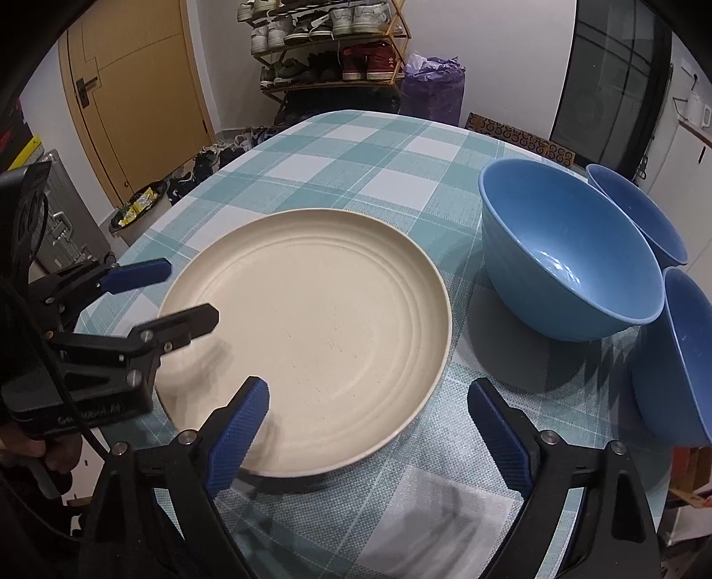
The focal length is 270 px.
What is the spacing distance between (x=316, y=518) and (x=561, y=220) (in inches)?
12.09

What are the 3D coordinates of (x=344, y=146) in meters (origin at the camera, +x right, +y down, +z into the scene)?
(-0.038, -0.252, 0.372)

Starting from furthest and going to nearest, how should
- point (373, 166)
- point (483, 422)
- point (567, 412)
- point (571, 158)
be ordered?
point (571, 158) > point (373, 166) > point (567, 412) > point (483, 422)

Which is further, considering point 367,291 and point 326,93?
point 326,93

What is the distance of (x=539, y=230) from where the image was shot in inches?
8.44

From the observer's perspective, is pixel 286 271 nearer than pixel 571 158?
Yes

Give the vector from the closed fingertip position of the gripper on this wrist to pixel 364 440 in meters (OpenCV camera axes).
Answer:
(-0.003, 0.029, -0.003)

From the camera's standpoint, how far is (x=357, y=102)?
960 mm

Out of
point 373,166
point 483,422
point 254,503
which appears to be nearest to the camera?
point 483,422

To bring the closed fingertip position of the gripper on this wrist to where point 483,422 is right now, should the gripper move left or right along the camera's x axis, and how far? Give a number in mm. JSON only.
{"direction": "right", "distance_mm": 43}

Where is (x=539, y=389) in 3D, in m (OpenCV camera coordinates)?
(0.124, 0.059, 0.164)

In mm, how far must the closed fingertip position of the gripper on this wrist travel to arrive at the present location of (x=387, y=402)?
24

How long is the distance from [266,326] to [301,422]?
0.074m

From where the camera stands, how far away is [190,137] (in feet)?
4.436

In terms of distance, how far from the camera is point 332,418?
0.146 m

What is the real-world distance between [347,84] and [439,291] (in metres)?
1.084

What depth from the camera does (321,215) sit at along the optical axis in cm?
21.8

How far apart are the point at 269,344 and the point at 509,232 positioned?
6.45 inches

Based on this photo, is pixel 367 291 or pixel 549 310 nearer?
pixel 549 310

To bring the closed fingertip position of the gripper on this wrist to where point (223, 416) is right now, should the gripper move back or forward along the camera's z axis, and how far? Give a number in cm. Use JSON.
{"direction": "back", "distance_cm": 5.2}

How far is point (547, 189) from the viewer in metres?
0.194

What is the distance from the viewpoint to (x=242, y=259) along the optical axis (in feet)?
0.691

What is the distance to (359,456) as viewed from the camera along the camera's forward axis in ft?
0.352

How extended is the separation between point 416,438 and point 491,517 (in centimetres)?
7.5

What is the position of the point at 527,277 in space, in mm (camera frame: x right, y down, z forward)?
(84, -16, 127)

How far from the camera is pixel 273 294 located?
19.9cm

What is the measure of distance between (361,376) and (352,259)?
9.4 cm
